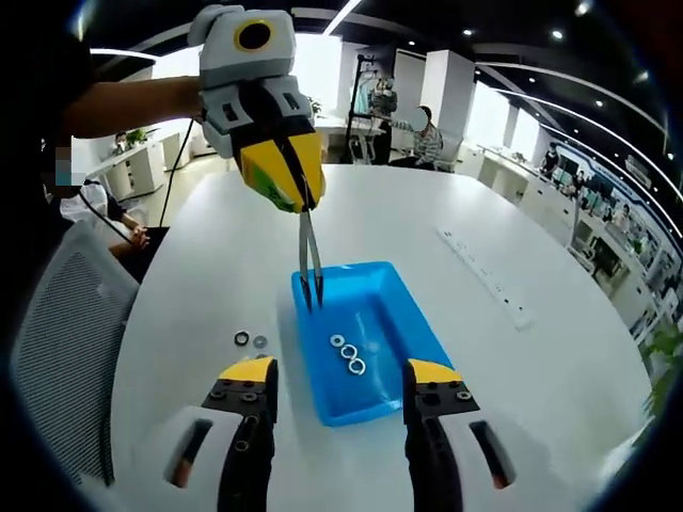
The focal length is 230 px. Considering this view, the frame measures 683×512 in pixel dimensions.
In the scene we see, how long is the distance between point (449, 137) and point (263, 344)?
2.851m

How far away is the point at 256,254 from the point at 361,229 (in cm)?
20.0

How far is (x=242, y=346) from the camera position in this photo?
22.1 centimetres

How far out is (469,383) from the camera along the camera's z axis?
0.203m

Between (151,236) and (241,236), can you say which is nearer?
(241,236)

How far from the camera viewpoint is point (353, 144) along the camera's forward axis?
221.2 centimetres

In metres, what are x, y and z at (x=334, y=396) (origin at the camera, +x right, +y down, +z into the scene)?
(-0.008, 0.131, 0.191)

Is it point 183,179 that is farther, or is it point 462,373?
point 183,179

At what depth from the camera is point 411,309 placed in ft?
0.758

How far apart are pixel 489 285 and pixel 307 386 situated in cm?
33.6

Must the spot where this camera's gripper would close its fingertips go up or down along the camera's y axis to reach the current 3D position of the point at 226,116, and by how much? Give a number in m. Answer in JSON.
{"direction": "up", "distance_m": 0.155}

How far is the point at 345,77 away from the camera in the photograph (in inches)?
117.88

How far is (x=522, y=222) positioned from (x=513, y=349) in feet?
2.033

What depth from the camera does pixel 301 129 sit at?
0.124 m

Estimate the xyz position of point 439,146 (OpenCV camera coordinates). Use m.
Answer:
(0.932, -1.108, 1.843)

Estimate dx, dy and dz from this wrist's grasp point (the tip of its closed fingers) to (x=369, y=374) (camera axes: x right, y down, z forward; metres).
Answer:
(0.024, 0.056, 0.085)

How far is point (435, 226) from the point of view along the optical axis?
1.567 feet

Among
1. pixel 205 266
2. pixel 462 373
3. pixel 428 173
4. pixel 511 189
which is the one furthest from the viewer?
pixel 511 189

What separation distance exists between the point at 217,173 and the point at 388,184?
1.915ft

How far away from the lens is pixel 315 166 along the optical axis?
12.0cm

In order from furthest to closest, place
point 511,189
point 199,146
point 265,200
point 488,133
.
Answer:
point 488,133, point 199,146, point 511,189, point 265,200

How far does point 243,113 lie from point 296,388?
0.237m

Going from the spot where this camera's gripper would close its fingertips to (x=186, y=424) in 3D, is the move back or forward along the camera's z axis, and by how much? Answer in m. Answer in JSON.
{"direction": "back", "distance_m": 0.080}

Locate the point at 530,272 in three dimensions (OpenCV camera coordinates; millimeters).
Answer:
(431, 27, 384)

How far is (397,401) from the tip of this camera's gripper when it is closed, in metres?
0.063

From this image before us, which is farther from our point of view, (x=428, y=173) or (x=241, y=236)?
(x=428, y=173)

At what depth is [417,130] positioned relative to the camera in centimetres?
188.1
